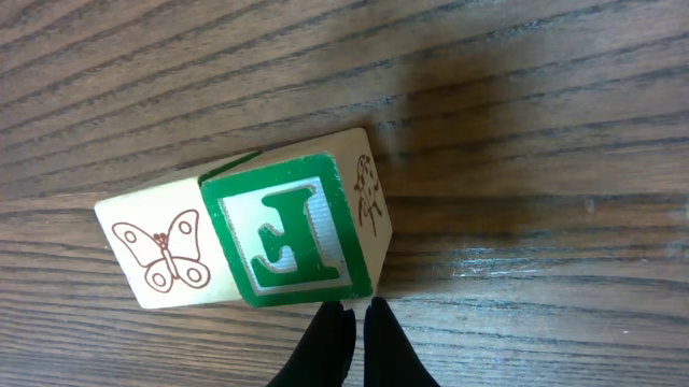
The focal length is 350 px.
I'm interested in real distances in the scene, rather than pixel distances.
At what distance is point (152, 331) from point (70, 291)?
0.038 m

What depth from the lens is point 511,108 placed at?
0.259ft

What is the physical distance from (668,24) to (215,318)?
144mm

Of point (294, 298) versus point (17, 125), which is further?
point (17, 125)

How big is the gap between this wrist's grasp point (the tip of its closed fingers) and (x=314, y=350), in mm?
31

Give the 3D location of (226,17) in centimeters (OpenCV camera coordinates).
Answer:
(-3.0, -4.5, 8.8)

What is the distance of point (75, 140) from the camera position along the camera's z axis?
0.113 metres

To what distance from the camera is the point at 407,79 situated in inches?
3.25

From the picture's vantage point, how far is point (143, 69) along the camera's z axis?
0.099 m

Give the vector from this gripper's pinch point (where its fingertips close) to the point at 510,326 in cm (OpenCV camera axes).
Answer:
(4.7, 0.3, 0.1)

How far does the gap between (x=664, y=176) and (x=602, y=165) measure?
1.3 cm

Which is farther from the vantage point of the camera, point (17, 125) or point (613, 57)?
point (17, 125)

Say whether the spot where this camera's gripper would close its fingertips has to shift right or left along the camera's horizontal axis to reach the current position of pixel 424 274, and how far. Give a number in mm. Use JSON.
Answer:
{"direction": "right", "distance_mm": 23}

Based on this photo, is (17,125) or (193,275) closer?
(193,275)

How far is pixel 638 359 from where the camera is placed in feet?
0.297

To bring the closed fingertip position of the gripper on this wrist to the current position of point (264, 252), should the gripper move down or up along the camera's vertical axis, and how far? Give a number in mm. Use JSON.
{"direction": "up", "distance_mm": 22}

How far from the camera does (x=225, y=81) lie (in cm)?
9.4

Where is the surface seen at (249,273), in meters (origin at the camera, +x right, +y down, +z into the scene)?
(-0.020, 0.017, 0.074)

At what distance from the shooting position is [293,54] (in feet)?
0.286

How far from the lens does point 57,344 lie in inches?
5.93

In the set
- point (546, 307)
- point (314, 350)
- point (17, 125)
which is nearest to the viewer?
point (314, 350)

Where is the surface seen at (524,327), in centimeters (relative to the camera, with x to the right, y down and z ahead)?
(4.9, 3.7, 9.5)

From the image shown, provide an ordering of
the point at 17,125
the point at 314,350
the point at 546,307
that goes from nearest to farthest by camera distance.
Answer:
the point at 314,350, the point at 546,307, the point at 17,125

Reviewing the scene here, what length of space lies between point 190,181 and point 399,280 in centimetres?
6.2

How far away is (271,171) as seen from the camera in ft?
0.212

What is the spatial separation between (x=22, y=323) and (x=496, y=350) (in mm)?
193

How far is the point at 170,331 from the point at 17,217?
7.2 centimetres
